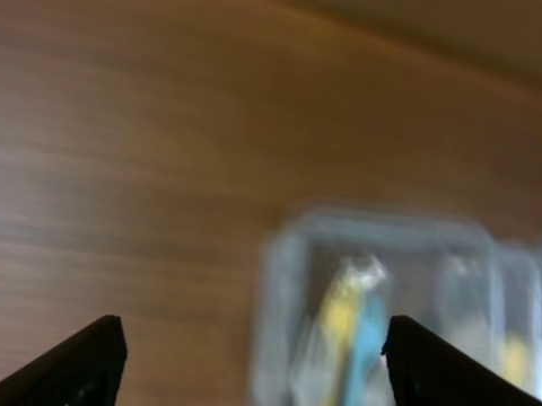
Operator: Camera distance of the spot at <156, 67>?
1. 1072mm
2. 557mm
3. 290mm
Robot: 3
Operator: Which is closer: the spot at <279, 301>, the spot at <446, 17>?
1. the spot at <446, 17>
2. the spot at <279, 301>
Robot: 2
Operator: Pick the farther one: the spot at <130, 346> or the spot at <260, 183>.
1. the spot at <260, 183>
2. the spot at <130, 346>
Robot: 1
